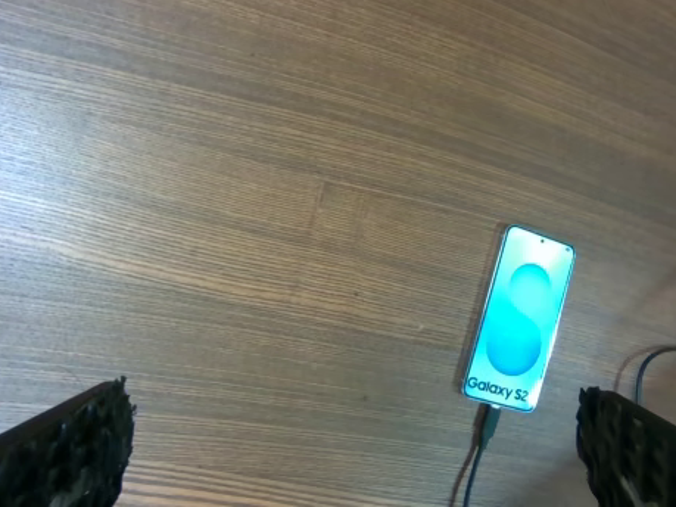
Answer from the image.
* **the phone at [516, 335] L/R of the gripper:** Right.
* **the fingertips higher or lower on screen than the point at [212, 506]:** Higher.
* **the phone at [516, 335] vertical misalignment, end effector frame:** Down: 6.7 inches.
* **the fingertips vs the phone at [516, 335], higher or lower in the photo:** Lower.
